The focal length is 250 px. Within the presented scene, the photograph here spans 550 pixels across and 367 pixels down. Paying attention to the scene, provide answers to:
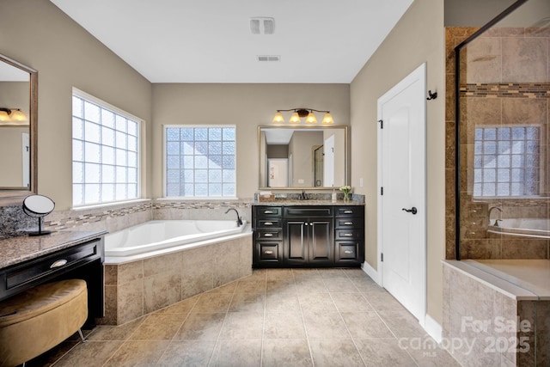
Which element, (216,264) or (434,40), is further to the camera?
(216,264)

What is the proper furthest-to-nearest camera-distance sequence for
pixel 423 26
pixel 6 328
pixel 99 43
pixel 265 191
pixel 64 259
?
pixel 265 191
pixel 99 43
pixel 423 26
pixel 64 259
pixel 6 328

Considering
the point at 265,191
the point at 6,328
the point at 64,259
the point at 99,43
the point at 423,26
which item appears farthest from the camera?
the point at 265,191

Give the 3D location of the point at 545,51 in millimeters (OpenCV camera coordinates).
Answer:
(1619, -793, 1527)

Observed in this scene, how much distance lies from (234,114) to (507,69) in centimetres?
313

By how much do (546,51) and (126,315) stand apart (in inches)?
138

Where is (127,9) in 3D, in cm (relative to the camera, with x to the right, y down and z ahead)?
(-129, -152, 223)

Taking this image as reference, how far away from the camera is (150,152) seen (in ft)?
12.8

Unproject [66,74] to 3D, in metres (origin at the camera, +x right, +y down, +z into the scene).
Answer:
(-1.91, -1.00, 2.33)

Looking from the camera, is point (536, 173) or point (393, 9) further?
point (393, 9)

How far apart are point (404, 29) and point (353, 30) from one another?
0.48m

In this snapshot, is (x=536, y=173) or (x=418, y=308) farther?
(x=418, y=308)

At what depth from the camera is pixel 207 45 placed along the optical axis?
2.81 meters

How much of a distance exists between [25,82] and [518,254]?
12.1ft

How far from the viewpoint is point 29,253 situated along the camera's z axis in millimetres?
1445

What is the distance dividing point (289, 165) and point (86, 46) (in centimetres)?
274

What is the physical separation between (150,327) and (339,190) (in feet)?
9.60

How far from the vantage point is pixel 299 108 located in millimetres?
3941

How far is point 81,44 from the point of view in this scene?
97.9 inches

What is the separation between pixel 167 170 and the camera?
3.99 metres

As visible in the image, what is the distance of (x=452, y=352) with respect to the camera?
1.70 m

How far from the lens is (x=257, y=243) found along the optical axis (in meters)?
3.43

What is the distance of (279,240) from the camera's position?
135 inches
